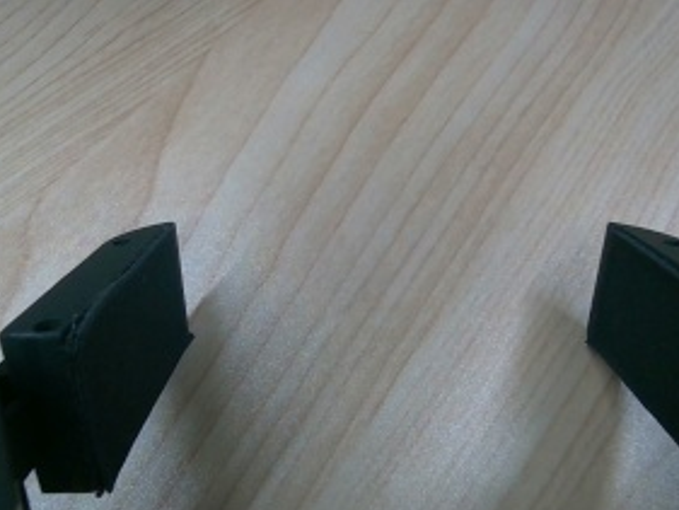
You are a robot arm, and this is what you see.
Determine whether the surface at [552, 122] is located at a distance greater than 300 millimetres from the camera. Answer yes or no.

No.

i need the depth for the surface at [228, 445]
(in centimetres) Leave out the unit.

9.9

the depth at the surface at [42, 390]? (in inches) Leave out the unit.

2.5

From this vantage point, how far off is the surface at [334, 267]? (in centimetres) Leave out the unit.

11.4

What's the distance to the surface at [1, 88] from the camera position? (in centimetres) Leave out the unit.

13.6

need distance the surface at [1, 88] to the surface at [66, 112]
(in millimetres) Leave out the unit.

20

